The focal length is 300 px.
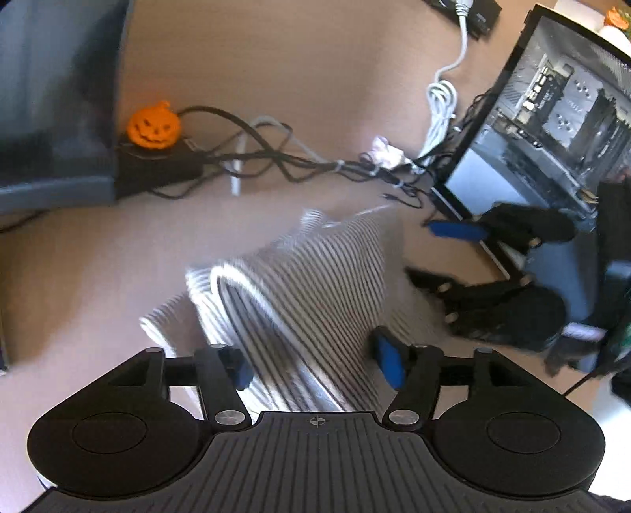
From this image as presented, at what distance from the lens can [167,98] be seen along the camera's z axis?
0.254 meters

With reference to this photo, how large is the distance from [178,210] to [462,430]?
0.925 feet

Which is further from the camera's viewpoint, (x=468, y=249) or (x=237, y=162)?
(x=468, y=249)

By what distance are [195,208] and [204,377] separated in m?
0.229

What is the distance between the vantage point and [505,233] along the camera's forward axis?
0.663 feet

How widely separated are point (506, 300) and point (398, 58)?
35.0 cm

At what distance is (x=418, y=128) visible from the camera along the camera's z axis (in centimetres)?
44.6

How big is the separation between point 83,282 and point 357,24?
1.292 ft

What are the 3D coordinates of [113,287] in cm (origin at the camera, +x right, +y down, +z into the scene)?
(-15.5, 2.1, 18.5)

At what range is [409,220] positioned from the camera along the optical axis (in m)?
0.403

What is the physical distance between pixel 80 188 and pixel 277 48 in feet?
0.863

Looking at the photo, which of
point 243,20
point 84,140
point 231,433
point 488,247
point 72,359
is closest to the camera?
point 231,433

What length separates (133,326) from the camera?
0.174 m

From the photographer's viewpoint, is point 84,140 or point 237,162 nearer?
point 84,140

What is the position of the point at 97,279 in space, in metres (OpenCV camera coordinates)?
(-0.170, 0.015, 0.183)

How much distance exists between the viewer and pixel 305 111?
34.7 centimetres

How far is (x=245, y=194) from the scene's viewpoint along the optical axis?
31.1 cm

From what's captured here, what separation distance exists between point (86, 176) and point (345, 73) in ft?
1.081

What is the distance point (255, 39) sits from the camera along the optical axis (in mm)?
248

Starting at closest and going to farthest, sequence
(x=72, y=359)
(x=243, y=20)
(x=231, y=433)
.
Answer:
(x=231, y=433) → (x=72, y=359) → (x=243, y=20)

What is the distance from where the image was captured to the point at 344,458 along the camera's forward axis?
0.157 ft

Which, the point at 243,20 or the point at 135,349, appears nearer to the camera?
the point at 135,349

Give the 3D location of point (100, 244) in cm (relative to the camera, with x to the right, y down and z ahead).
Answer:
(-18.4, -1.3, 20.2)
